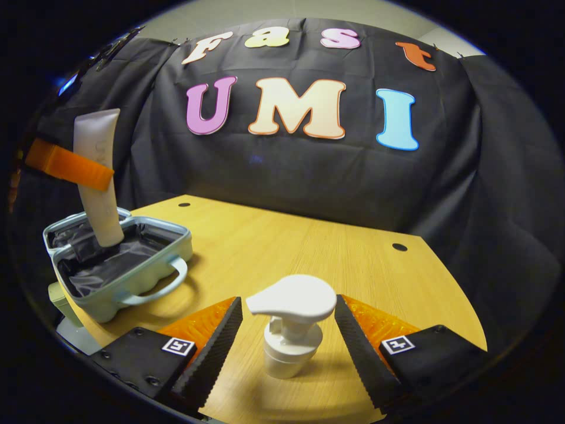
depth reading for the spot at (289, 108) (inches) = 26.1
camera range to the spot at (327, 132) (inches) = 26.0
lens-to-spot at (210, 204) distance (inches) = 32.5
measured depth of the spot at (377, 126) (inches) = 23.9
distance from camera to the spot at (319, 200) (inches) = 29.5
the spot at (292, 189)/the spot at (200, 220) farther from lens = spot at (292, 189)
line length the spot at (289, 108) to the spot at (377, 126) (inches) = 14.3
